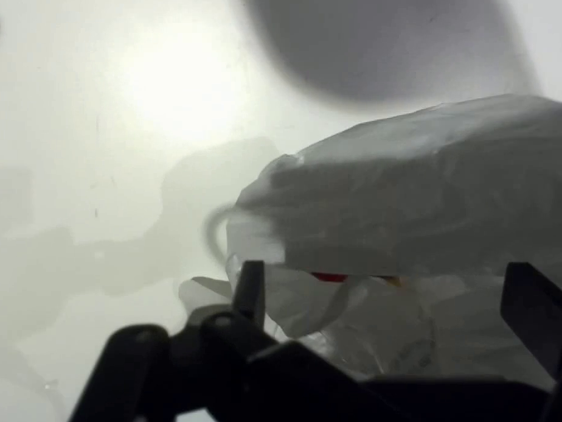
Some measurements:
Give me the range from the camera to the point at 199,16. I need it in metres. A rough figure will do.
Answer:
The camera is 0.39 metres from the point at 199,16.
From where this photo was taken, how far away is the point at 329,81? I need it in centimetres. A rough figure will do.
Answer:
Roughly 40 centimetres.
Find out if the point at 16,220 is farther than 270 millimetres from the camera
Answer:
Yes.
